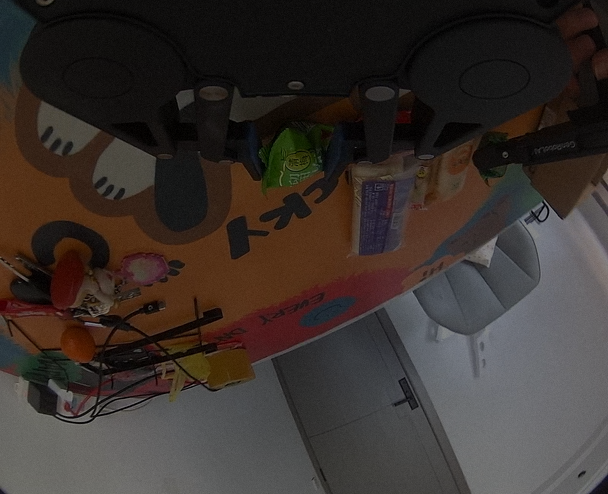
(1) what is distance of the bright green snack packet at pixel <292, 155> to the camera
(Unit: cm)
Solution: 12.1
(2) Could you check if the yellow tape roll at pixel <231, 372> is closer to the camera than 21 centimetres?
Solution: Nope
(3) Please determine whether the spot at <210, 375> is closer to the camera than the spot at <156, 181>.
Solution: Nope
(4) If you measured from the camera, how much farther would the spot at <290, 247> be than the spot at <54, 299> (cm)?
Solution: 11.8
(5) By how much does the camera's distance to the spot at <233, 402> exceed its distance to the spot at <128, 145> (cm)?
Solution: 96.5
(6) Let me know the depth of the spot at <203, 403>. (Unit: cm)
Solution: 89.0
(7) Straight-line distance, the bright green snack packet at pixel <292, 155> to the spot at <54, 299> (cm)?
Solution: 18.8
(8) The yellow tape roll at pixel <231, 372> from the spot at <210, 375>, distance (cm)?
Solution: 3.5
